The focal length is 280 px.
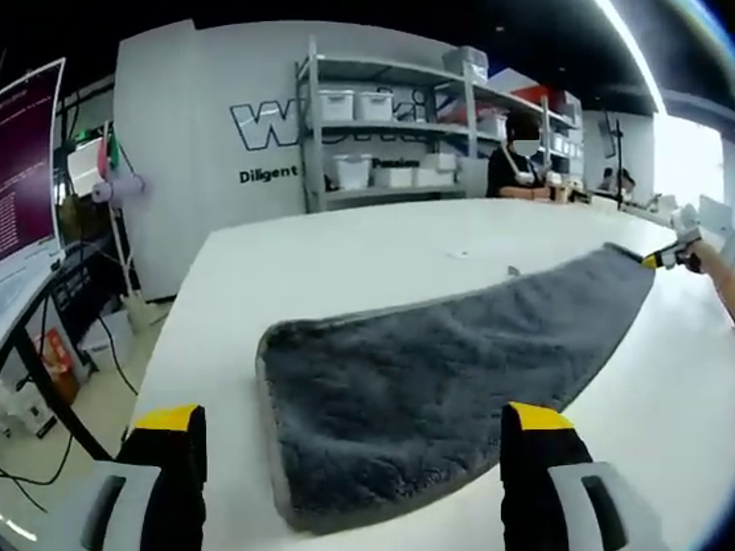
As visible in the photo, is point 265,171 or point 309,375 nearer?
point 309,375

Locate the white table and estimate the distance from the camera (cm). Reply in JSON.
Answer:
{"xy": [360, 241], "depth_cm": 57.7}

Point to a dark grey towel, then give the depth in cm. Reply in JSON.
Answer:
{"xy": [427, 367], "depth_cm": 19.1}

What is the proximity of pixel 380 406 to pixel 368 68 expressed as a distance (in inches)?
99.01

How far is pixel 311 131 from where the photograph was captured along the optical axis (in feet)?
7.33

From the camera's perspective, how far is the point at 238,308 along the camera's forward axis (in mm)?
326

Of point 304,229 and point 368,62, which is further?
point 368,62

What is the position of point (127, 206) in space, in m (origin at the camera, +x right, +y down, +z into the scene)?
(-1.978, -0.606, 1.648)

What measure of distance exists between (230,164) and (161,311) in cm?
142.8

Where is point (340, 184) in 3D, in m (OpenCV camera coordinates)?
(-0.213, -0.740, 2.187)

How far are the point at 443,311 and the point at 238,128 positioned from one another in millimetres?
2507

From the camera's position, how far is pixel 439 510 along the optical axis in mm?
105

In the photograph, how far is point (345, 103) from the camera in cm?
180.8

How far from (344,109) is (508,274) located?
193.1cm

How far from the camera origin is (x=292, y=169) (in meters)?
2.36

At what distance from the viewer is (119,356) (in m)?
1.20

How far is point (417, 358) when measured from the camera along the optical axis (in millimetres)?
201

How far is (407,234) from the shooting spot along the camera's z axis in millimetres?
618

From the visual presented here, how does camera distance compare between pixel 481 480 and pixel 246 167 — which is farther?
pixel 246 167
